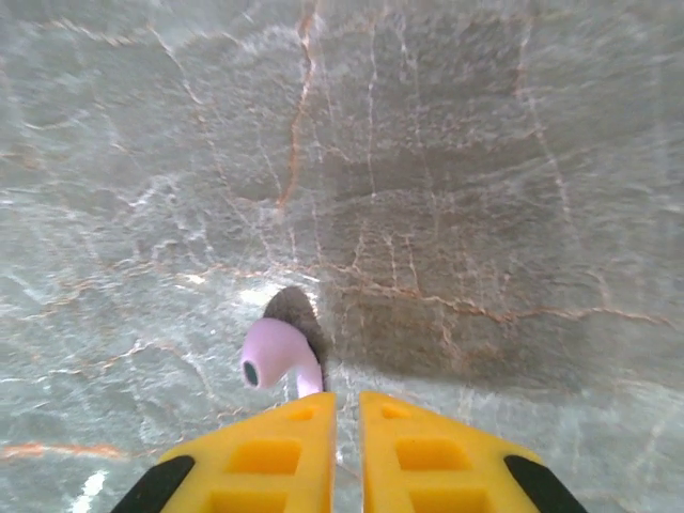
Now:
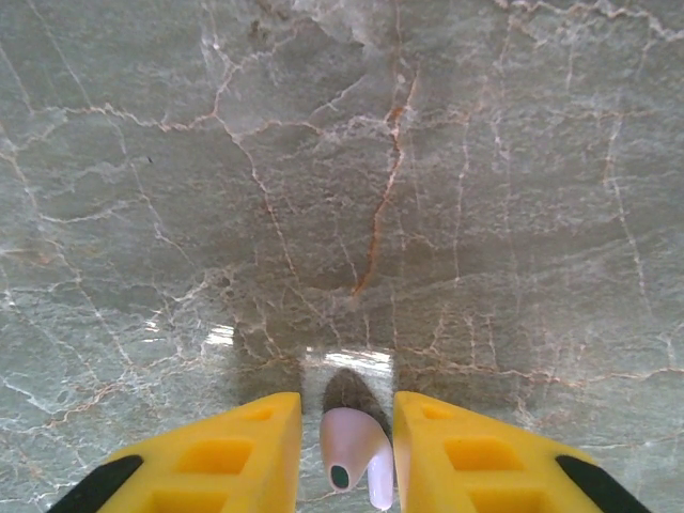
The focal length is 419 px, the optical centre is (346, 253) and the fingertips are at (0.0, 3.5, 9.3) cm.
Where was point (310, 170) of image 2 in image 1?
[233, 81]
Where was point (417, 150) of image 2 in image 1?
[327, 60]
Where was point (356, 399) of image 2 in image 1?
[287, 313]
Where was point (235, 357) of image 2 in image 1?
[181, 263]
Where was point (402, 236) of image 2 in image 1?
[318, 148]
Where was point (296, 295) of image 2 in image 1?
[229, 205]
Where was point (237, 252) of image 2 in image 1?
[177, 161]
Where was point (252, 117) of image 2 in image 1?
[181, 29]
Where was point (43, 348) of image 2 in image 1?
[32, 244]
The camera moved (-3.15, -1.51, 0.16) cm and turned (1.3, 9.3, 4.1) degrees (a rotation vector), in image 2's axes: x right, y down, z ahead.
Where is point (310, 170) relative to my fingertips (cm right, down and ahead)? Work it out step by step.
Same point in image 1: (233, 81)
Lens distortion: small
Corrected for the turn = (233, 81) rotated by (-1.3, -9.3, -4.1) degrees = (145, 93)
Disparity in x = 145 - 310 = -165 px
Pixels from centre = 145 - 346 = -201 px
Depth = (focal length × move right - pixels from centre × move ahead) / disparity = (419 × (-3.15) - (-201) × 0.16) / (-165) = (-1319.85 - (-32.16)) / (-165) = -1287.69 / (-165) = 7.8 cm
Right of the camera = (x - centre x) × depth / focal length = (310 - 346) × 7.8 / 419 = -0.7 cm
Down from the camera = (y - centre y) × depth / focal length = (170 - 253) × 7.8 / 419 = -1.5 cm
Offset = (right, down, depth) - fingertips = (-0.7, -1.5, 7.8) - (0.0, 3.5, 9.3) = (-0.7, -5.0, -1.5) cm
If I closed now, would that point be between the fingertips? no
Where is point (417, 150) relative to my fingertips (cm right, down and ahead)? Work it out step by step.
Same point in image 1: (327, 60)
Lens distortion: small
Corrected for the turn = (327, 60) rotated by (-1.3, -9.3, -4.1) degrees = (245, 71)
Disparity in x = 245 - 417 = -172 px
Pixels from centre = 245 - 346 = -101 px
Depth = (focal length × move right - pixels from centre × move ahead) / disparity = (419 × (-3.15) - (-101) × 0.16) / (-172) = (-1319.85 - (-16.16)) / (-172) = -1303.69 / (-172) = 7.6 cm
Right of the camera = (x - centre x) × depth / focal length = (417 - 346) × 7.6 / 419 = 1.3 cm
Down from the camera = (y - centre y) × depth / focal length = (150 - 253) × 7.6 / 419 = -1.9 cm
Offset = (right, down, depth) - fingertips = (1.3, -1.9, 7.6) - (0.0, 3.5, 9.3) = (1.3, -5.4, -1.7) cm
If I closed now, would that point be between the fingertips? no
